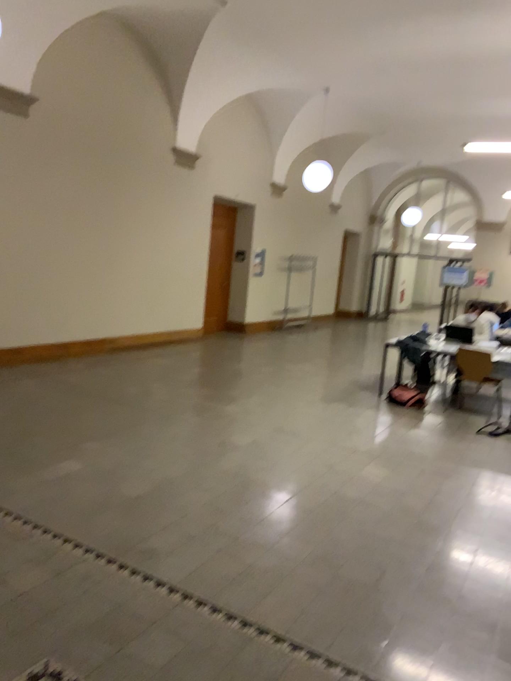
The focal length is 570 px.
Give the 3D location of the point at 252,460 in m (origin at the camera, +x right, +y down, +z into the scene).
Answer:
(-0.01, 0.97, 4.32)

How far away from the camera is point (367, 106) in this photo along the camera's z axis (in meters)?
4.93

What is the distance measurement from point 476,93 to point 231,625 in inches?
142

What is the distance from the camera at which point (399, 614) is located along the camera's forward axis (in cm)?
262

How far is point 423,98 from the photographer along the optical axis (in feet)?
14.1

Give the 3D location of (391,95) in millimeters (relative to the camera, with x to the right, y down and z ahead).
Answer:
(1075, -1867, 4445)

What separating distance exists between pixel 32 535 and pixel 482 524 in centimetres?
273

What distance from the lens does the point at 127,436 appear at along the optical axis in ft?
15.0

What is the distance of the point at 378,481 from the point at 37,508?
2.35 meters

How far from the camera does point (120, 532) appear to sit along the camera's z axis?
3098mm

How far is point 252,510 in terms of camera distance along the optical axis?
3516mm

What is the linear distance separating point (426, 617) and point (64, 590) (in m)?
1.66

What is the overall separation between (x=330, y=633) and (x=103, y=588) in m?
1.04

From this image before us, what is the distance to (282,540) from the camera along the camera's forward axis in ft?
10.5

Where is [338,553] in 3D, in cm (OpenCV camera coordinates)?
(46, 122, 312)

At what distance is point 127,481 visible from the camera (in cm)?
374

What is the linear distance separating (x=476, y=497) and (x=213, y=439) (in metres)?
2.05

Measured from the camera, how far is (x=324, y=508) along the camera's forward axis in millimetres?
3656
